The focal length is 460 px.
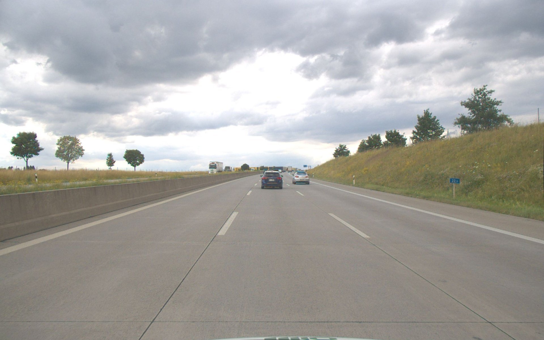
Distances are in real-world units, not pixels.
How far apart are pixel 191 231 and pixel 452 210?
10881 millimetres

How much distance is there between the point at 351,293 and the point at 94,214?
1121 centimetres

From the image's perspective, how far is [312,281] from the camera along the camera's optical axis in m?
6.32

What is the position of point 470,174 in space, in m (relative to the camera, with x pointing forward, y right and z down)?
(29.32, 12.44, 0.47)

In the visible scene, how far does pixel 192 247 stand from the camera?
8889 millimetres

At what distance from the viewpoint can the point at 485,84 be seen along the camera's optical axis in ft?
183

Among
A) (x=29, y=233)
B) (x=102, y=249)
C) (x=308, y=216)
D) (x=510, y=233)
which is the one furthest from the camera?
(x=308, y=216)

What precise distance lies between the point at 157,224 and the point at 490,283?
350 inches

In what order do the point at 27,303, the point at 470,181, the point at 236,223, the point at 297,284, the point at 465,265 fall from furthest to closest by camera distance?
the point at 470,181 → the point at 236,223 → the point at 465,265 → the point at 297,284 → the point at 27,303

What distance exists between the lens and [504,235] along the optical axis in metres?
11.1

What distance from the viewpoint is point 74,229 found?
454 inches

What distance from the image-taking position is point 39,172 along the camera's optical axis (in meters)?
59.0

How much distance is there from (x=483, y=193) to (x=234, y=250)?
21.9 m

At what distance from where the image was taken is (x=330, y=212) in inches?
659

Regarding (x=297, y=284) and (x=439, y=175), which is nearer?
(x=297, y=284)

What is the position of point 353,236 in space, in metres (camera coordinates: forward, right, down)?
(10.56, 1.78, 1.53)

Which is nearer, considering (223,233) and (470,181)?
(223,233)

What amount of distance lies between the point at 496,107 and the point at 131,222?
50680 millimetres

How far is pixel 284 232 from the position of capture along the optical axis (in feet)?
36.7

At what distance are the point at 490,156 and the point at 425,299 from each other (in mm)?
32702

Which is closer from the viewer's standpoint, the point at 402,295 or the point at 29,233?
the point at 402,295

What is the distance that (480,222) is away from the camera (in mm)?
13686

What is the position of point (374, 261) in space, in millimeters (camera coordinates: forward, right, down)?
(7828, 1677, 1534)
